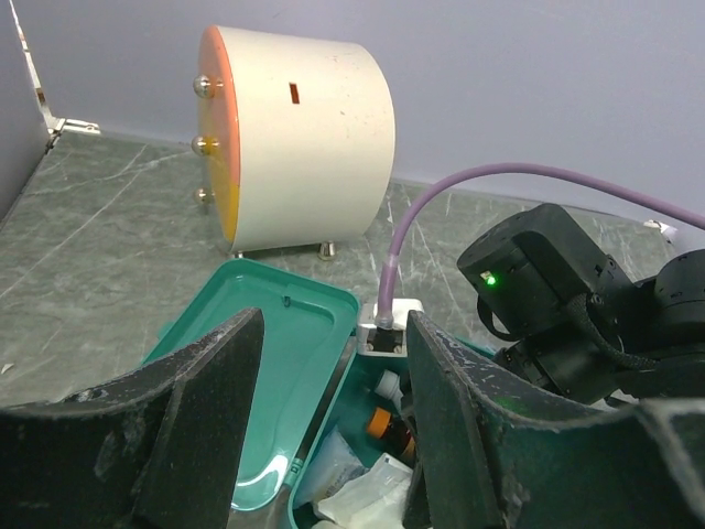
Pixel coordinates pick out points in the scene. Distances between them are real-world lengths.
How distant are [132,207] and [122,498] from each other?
584 millimetres

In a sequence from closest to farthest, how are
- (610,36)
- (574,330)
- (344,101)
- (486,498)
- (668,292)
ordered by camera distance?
(486,498), (668,292), (574,330), (344,101), (610,36)

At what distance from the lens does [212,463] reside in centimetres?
10.0

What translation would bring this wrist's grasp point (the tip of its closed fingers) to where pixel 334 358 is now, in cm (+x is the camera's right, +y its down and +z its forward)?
(-1.6, 6.2, 23.4)

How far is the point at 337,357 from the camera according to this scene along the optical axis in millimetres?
382

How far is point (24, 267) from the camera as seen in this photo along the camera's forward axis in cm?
48.6

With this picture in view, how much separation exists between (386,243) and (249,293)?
266 mm

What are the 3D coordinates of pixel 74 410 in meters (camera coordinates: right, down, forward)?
(-0.039, 0.020, 0.060)

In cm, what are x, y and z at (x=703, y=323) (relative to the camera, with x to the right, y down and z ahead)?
(16.6, 2.7, 20.1)

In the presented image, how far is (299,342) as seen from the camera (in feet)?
1.355

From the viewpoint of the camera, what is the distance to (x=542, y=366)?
0.872ft

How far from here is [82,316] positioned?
1.531 feet

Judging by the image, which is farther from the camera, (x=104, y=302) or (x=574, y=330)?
(x=104, y=302)

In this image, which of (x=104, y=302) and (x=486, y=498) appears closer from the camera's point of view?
(x=486, y=498)

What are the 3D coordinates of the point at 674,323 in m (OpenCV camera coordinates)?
(0.160, 0.028, 0.211)

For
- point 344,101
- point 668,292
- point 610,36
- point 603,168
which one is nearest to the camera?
point 668,292

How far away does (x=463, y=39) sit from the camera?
1.927ft

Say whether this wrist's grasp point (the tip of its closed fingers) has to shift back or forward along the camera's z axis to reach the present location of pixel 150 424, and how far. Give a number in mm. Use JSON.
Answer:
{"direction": "back", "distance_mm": 78}

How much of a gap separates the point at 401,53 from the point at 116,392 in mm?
623

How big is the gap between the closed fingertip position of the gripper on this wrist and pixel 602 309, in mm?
160

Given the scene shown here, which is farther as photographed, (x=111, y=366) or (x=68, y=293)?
(x=68, y=293)

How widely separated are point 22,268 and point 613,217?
0.988 metres

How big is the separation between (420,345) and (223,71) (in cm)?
36.3

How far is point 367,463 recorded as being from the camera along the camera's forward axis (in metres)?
0.445

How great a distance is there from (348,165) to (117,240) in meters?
0.315

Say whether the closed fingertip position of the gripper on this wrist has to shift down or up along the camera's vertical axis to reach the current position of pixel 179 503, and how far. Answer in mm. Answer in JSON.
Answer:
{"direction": "down", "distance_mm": 27}

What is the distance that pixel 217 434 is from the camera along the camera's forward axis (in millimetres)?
104
